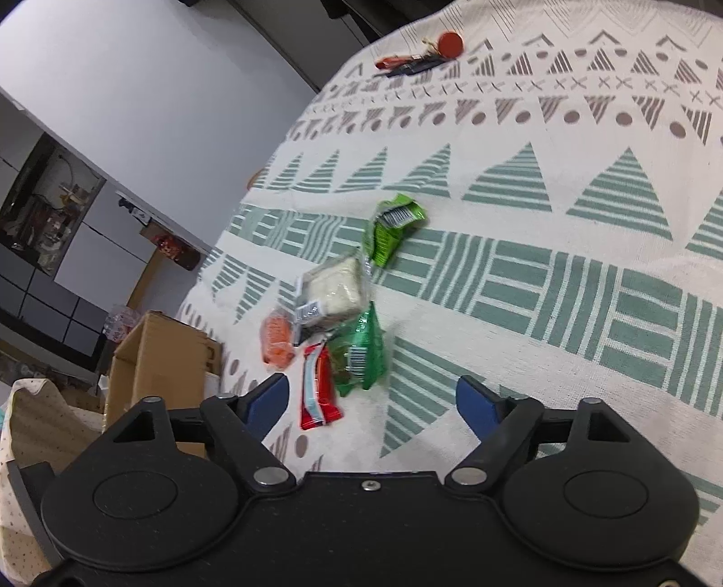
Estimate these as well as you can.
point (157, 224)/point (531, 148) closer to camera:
point (531, 148)
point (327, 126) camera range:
439 mm
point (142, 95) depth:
900 mm
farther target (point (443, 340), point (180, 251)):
point (180, 251)
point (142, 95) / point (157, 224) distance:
703 mm
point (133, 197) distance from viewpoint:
1076 mm
